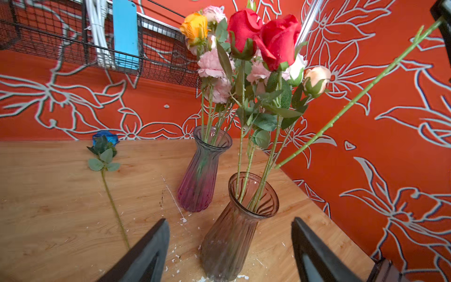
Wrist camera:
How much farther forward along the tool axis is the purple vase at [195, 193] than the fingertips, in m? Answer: 0.25
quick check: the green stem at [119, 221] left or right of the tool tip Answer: left
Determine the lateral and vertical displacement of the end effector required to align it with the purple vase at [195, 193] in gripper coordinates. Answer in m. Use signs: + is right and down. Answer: [-0.09, 0.23]
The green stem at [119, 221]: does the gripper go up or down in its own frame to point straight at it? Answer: down
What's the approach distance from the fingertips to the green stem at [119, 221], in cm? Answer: 18
